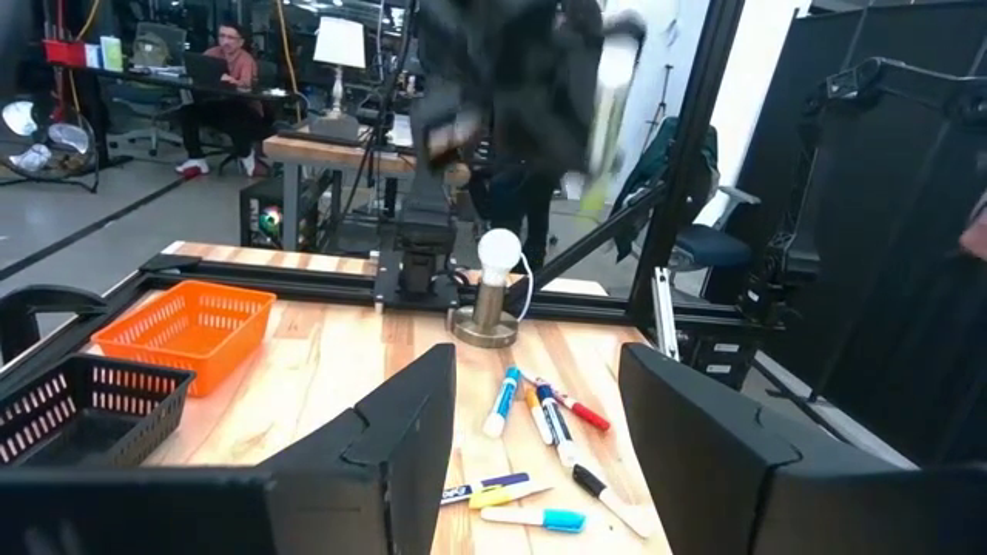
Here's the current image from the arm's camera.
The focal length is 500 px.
The forward offset of the light-blue-capped marker near x=560, y=521 from the gripper's fingertips along the gripper's axis is 9 inches.
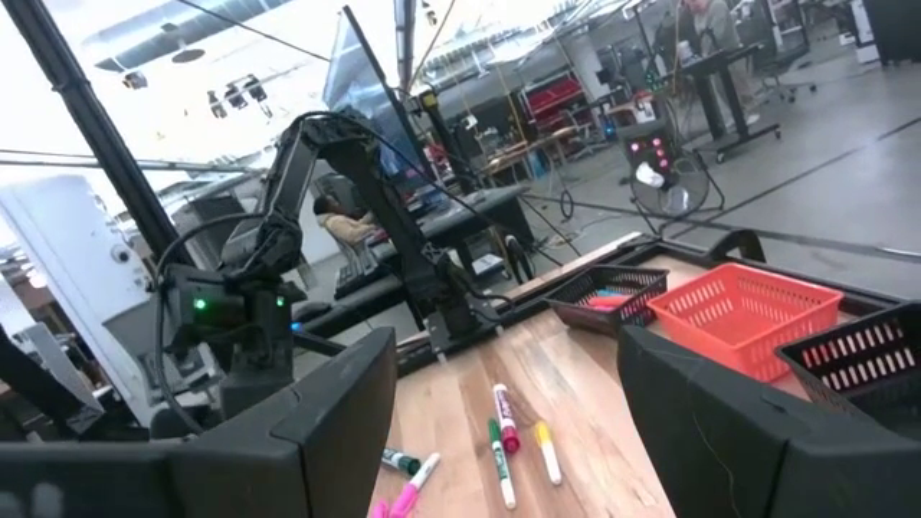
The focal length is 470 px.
The forward offset of the green marker near x=507, y=488 from the gripper's fingertips along the gripper's axis is 9 inches.
